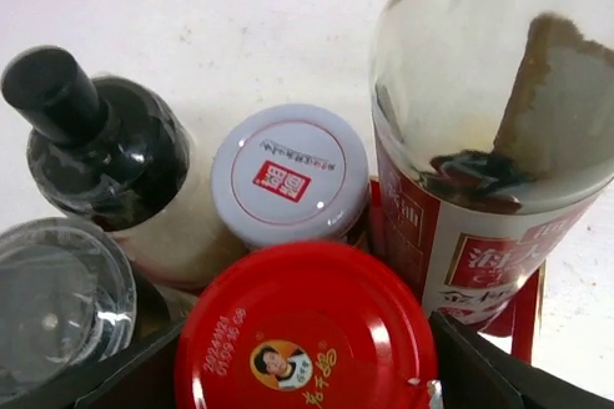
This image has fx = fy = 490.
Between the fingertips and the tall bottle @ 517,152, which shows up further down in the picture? The fingertips.
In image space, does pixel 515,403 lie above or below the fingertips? Below.
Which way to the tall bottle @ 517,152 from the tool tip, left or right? Right.
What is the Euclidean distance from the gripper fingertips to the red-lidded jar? 4.0cm.
